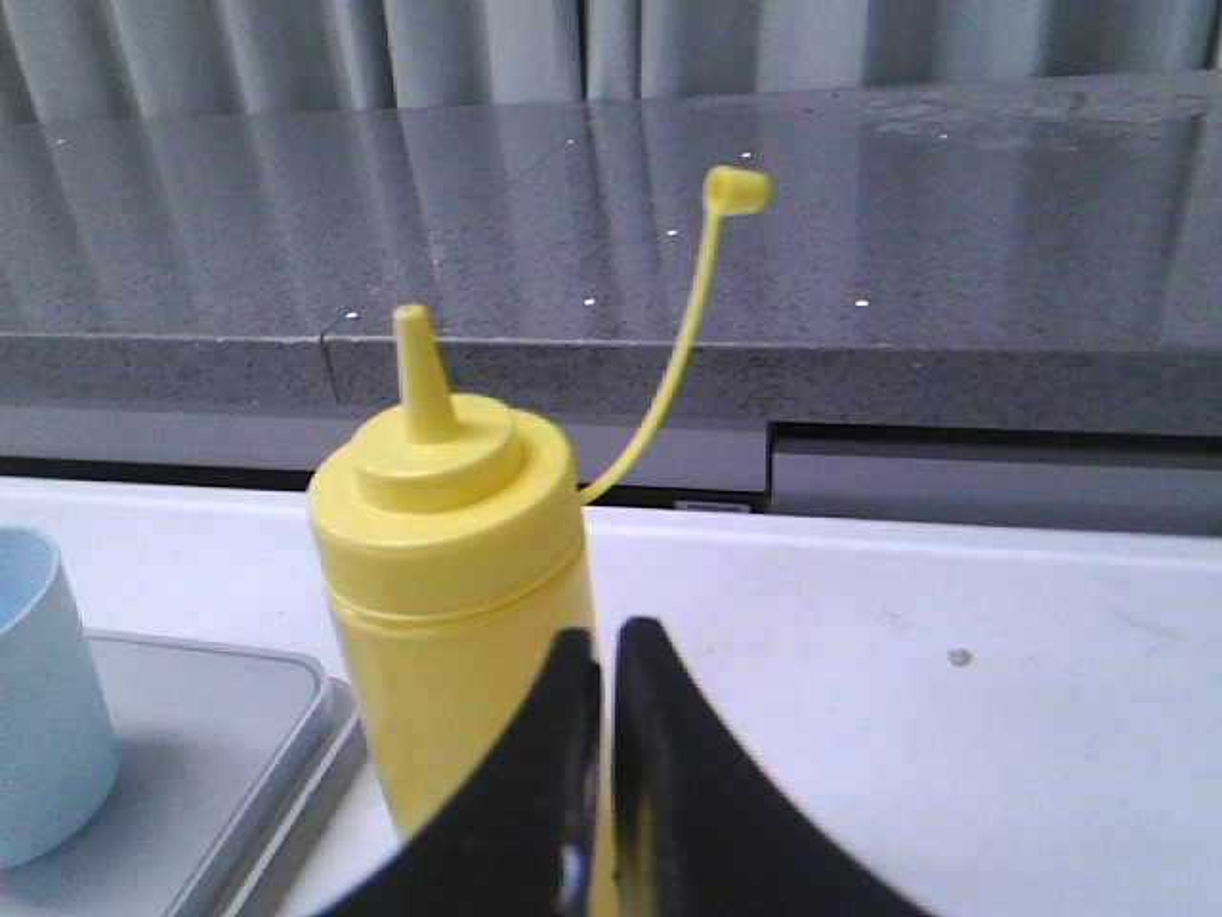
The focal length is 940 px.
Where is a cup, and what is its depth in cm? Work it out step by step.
Location: (58, 736)
Opposite edges: (60, 558), (60, 843)
Apparent size = 843 - 558 = 285 px
Real size ≈ 8.9 cm
Distance = focal length * real size / apparent size = 940 * 8.9 / 285 = 29.4 cm
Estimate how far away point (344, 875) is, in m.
0.31
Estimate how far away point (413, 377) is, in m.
0.21
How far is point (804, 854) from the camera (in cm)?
6.8
